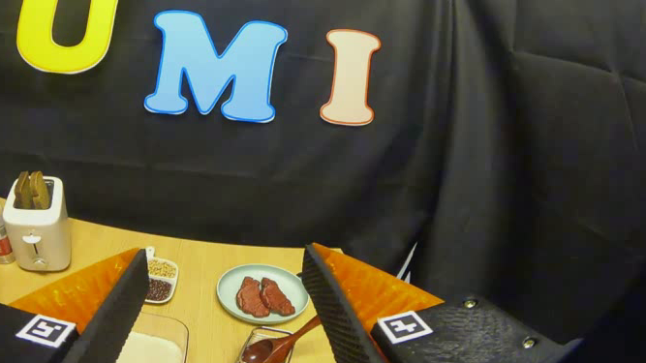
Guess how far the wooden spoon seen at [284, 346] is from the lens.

428 millimetres.

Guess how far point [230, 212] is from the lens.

891 millimetres.

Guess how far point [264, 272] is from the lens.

711 millimetres.

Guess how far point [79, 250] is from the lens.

554 millimetres.

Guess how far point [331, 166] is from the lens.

950 millimetres.

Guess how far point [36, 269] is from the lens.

417 millimetres.

